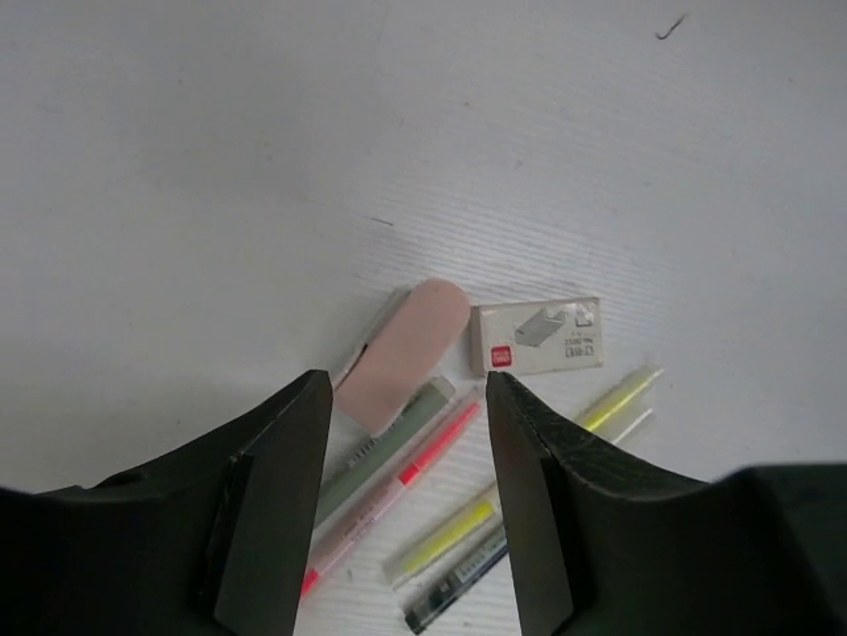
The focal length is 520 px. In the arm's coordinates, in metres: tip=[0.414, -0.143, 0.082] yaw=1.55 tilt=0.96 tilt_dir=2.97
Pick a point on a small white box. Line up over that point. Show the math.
Small white box: at (539, 335)
Going straight down, the gripper lands at: (390, 377)
Offset right in the image: about 0.065 m
Offset up in the image: about 0.015 m
Image right, in the arm's axes = (cos(yaw), sin(yaw)) = (cos(1.55), sin(1.55)) = (0.021, 1.000)
Image up, in the arm's axes = (-sin(yaw), cos(yaw)) = (-1.000, 0.021)
Move = offset right * image right + offset up * image up = 0.065 * (0.021, 1.000) + 0.015 * (-1.000, 0.021) = (-0.014, 0.065) m
New position = tip + move = (0.414, -0.143) + (-0.014, 0.065) = (0.400, -0.078) m
Distance to move = sqrt((-0.014)^2 + 0.065^2) = 0.066 m
Lined up before moving (within 0.02 m)? 0.066 >= 0.02, so no
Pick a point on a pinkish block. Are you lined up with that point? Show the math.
Pinkish block: at (410, 347)
Going straight down, the gripper lands at: (390, 377)
Offset right in the image: about 0.008 m
Offset up in the image: about 0.010 m
Image right, in the arm's axes = (cos(yaw), sin(yaw)) = (cos(1.55), sin(1.55)) = (0.021, 1.000)
Image up, in the arm's axes = (-sin(yaw), cos(yaw)) = (-1.000, 0.021)
Move = offset right * image right + offset up * image up = 0.008 * (0.021, 1.000) + 0.010 * (-1.000, 0.021) = (-0.010, 0.008) m
New position = tip + move = (0.414, -0.143) + (-0.010, 0.008) = (0.404, -0.135) m
Distance to move = sqrt((-0.010)^2 + 0.008^2) = 0.013 m
Lined up (within 0.02 m)? 0.013 < 0.02, so yes
